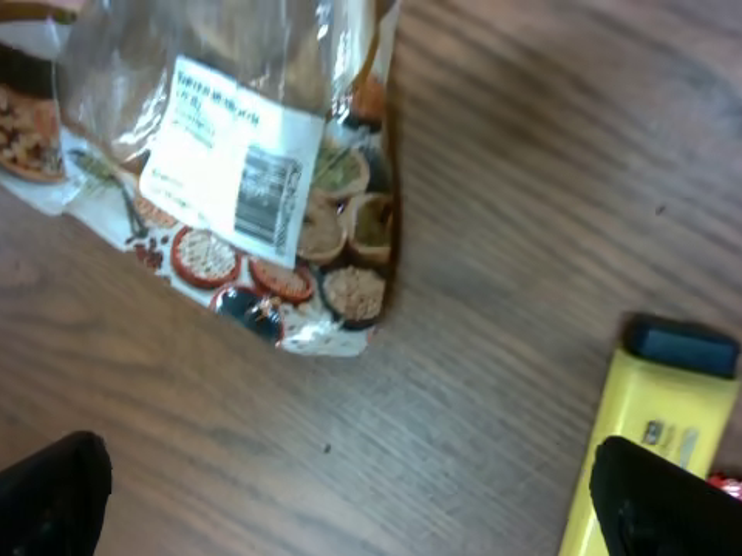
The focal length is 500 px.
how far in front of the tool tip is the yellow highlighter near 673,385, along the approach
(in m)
about 0.020 m
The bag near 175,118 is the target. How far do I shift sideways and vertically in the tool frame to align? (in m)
left: 0.047 m, up: 0.055 m
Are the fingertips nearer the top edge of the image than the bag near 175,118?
no
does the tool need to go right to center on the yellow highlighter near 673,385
yes
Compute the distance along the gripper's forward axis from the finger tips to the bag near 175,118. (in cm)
about 6.2 cm
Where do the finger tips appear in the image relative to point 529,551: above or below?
above
